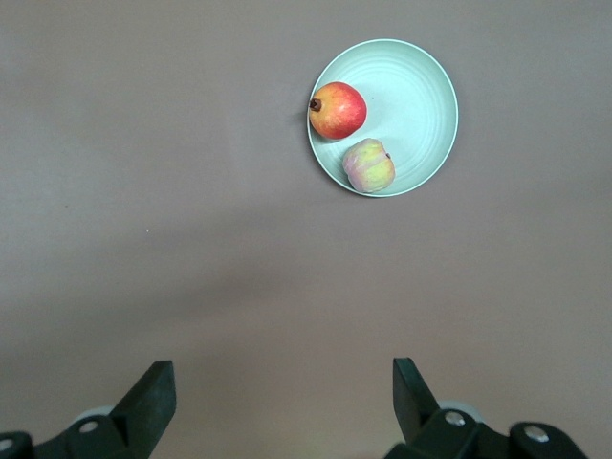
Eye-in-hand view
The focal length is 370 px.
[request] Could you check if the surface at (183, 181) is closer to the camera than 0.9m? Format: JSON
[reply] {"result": true}
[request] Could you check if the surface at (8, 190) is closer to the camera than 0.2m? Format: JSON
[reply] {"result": false}
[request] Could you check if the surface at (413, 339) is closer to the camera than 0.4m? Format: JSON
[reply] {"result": false}
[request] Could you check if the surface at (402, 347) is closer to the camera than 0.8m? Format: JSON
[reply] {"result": true}
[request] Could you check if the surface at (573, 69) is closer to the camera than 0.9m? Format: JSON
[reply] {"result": true}
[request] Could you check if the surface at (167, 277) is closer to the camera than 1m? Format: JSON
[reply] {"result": true}
